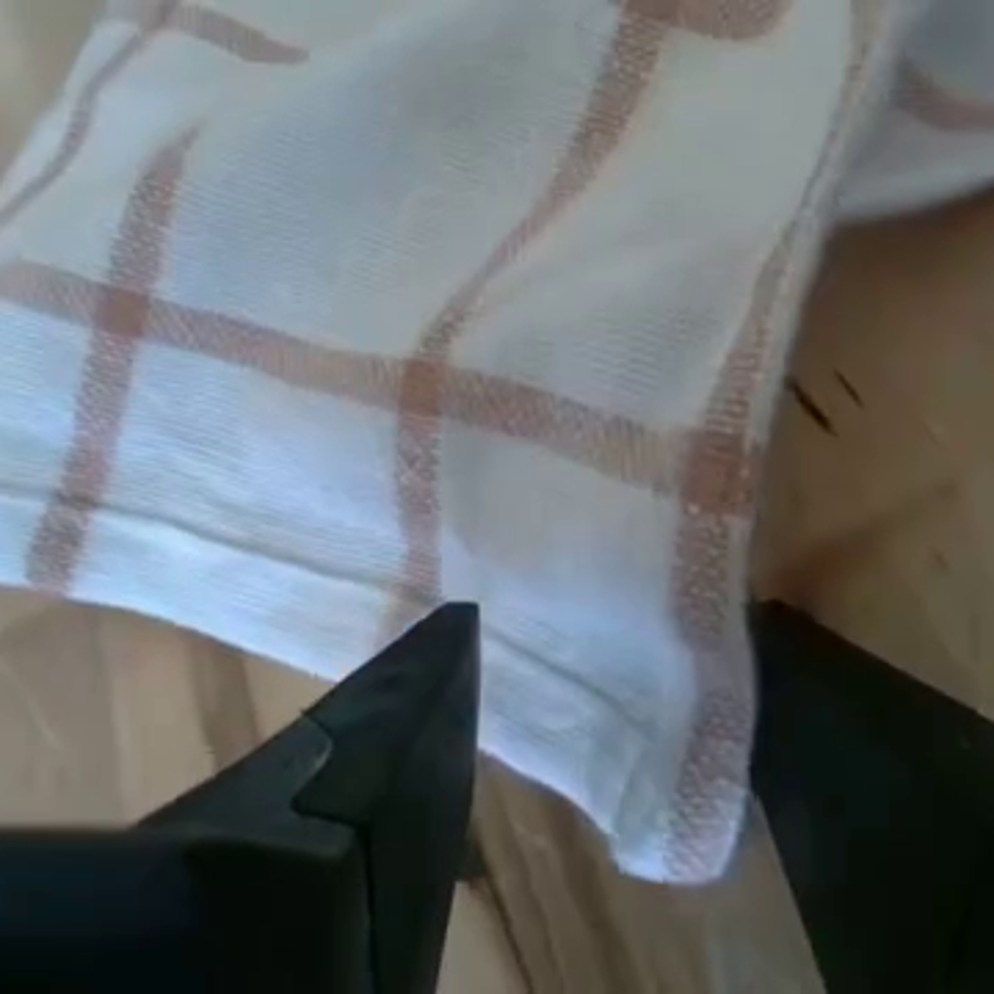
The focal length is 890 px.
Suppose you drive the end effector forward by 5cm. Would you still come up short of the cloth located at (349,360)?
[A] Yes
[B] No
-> B
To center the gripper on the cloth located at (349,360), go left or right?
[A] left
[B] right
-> A
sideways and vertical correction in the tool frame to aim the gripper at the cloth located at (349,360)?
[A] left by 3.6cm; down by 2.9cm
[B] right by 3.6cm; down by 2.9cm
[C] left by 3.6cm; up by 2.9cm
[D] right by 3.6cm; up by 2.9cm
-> C
